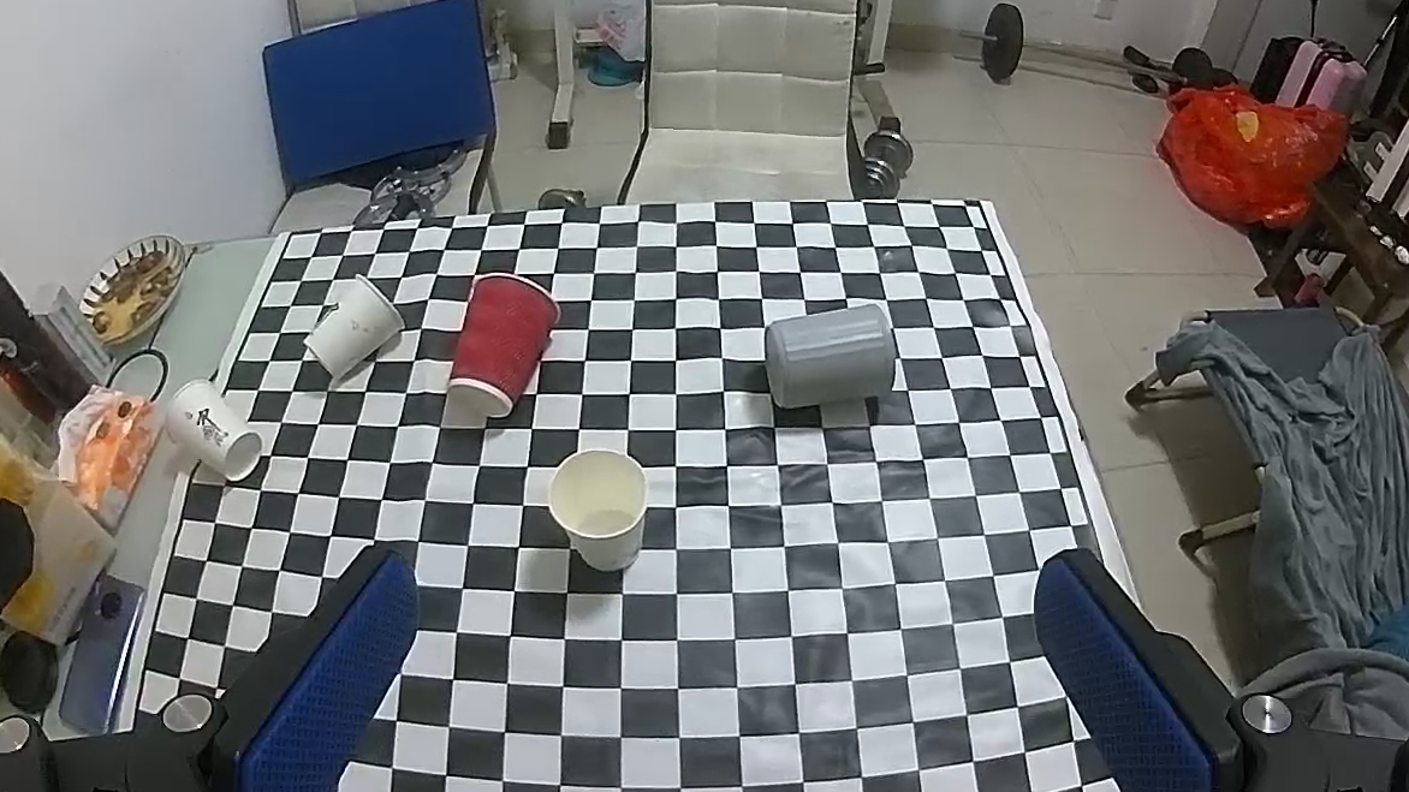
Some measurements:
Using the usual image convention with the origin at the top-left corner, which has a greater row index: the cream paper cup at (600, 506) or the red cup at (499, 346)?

The cream paper cup.

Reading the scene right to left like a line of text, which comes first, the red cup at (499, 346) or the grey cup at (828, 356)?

The grey cup.

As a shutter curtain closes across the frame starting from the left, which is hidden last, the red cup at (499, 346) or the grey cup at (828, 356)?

The grey cup.

